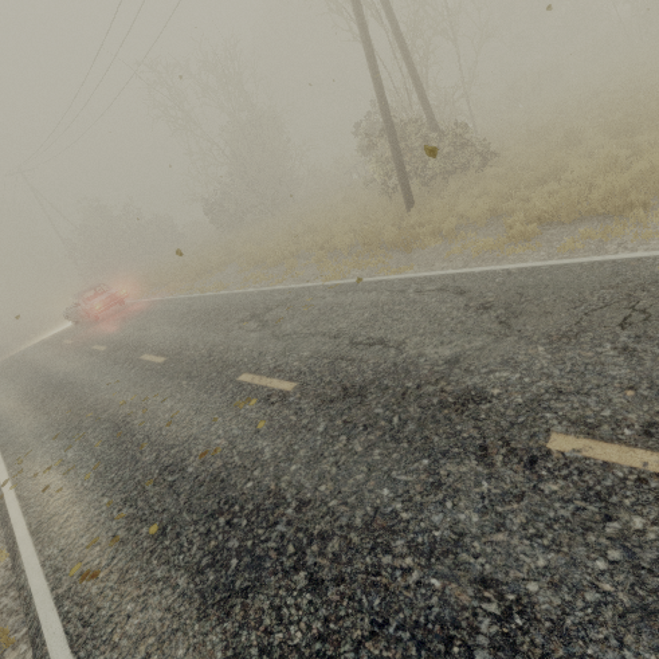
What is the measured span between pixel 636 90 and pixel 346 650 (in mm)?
18961

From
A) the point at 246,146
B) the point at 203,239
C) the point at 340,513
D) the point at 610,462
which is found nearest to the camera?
the point at 610,462

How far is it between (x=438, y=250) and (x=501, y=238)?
1.55 metres

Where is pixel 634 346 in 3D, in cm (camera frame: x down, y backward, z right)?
(16, -416, 288)

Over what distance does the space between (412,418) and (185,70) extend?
29.4 m

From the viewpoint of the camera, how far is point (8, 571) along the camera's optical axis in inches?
222

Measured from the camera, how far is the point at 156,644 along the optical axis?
356 cm

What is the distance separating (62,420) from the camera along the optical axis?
935 cm

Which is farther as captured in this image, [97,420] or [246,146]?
[246,146]

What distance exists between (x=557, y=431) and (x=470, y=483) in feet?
2.82

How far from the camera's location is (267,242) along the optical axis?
755 inches

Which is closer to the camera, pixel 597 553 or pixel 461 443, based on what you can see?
pixel 597 553

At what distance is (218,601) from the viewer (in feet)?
12.0

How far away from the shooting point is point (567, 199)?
304 inches

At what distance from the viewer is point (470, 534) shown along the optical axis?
10.5ft

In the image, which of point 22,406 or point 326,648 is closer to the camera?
point 326,648

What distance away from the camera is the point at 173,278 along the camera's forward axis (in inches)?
857

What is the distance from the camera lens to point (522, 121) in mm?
18226

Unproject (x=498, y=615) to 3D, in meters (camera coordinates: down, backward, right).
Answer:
(1.73, -2.69, 1.02)

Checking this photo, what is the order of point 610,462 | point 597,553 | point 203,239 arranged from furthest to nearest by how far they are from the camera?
1. point 203,239
2. point 610,462
3. point 597,553

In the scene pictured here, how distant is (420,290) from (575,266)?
2.34 metres

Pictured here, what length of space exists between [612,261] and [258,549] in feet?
18.5
